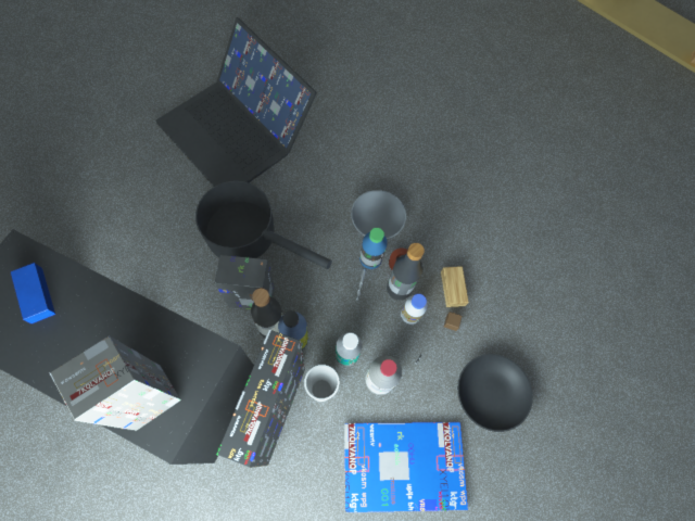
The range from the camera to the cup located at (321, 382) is 109 cm.
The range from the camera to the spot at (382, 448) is 104 cm.
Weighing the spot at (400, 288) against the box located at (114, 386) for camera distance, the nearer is the box located at (114, 386).
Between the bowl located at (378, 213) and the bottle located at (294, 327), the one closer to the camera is the bottle.
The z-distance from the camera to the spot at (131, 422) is 70 cm.
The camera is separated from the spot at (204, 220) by 119 cm.
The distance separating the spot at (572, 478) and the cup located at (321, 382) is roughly 56 cm.
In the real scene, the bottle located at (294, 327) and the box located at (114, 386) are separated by 44 cm, point to point.
